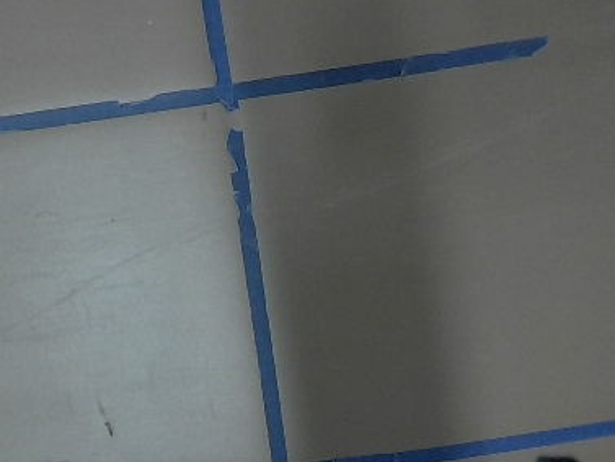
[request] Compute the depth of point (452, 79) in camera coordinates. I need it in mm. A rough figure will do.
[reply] 446 mm
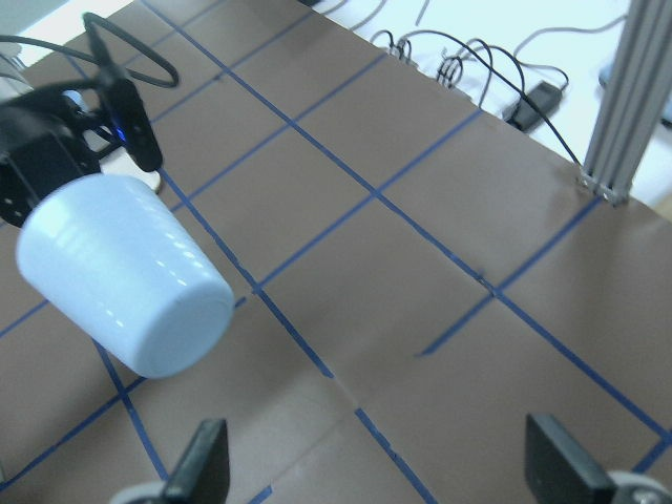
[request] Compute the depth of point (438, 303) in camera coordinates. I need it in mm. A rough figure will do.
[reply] 663 mm
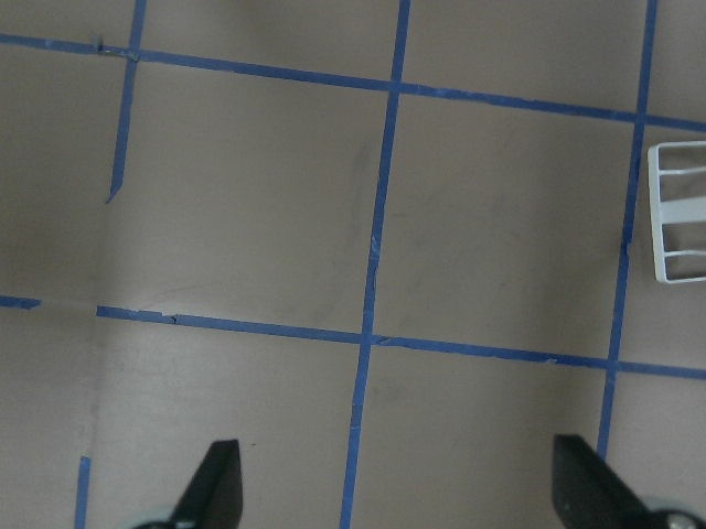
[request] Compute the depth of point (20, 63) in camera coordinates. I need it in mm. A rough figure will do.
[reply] 469 mm
